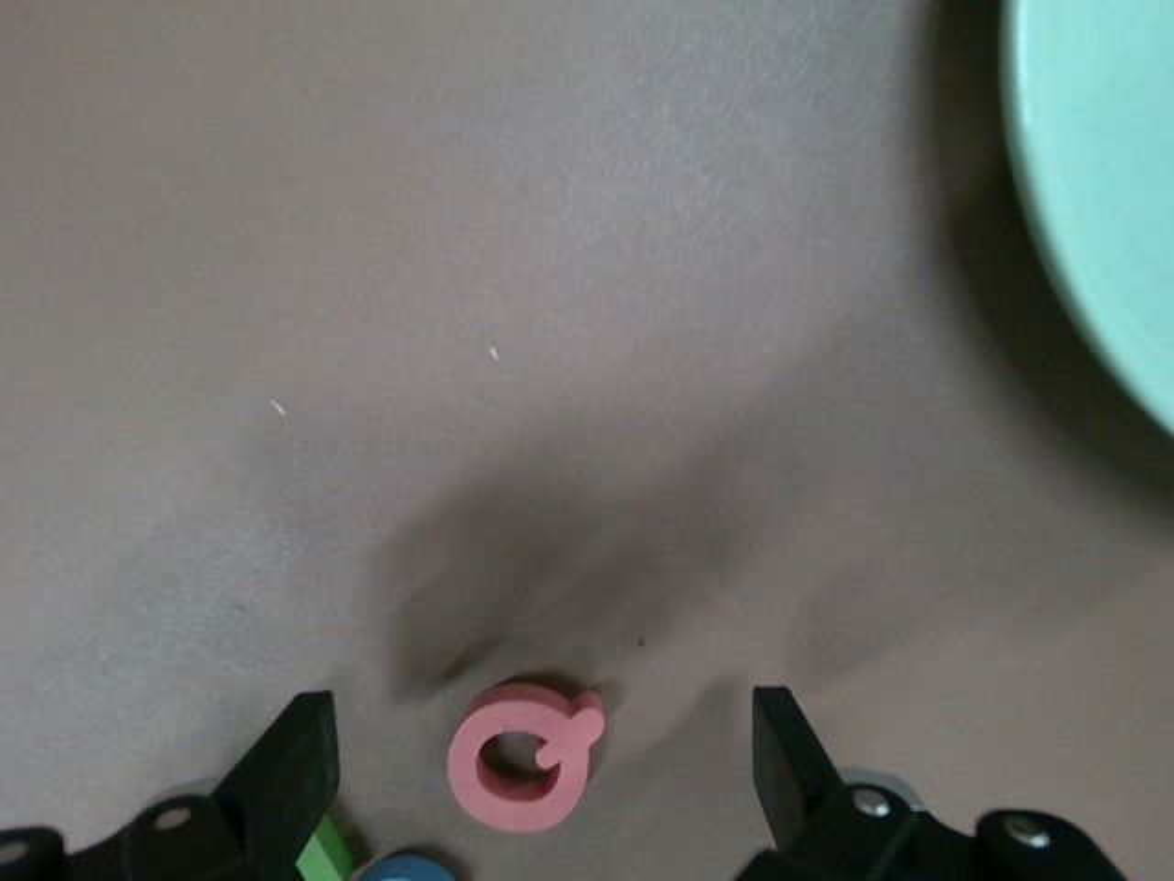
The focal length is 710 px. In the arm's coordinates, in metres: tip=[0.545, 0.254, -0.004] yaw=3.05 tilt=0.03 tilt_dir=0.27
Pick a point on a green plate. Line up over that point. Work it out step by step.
Green plate: at (1086, 63)
Going straight down, the gripper lands at: (544, 701)
Error right in the image ≈ 0.112 m
Error up in the image ≈ 0.137 m
Image right, in the arm's axes = (cos(yaw), sin(yaw)) = (cos(3.05), sin(3.05)) = (-0.996, 0.091)
Image up, in the arm's axes = (-sin(yaw), cos(yaw)) = (-0.091, -0.996)
Move = error right × image right + error up × image up = 0.112 × (-0.996, 0.091) + 0.137 × (-0.091, -0.996) = (-0.124, -0.126) m
Goal = tip + move = (0.545, 0.254) + (-0.124, -0.126) = (0.421, 0.128) m
Length of the move = √((-0.124)² + (-0.126)²) = 0.177 m
Lined up before the move (within 0.02 m)? 0.177 ≥ 0.02, so no
